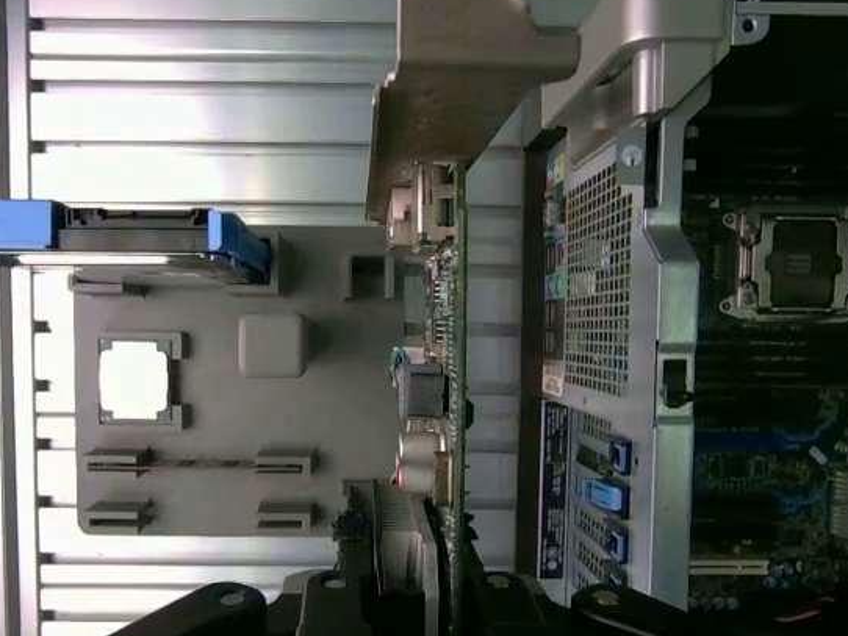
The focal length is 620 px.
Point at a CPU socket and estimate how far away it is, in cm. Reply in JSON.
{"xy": [800, 266], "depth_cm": 39.3}
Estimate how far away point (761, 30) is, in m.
0.244
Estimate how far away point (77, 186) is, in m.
0.408
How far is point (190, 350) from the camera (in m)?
0.405
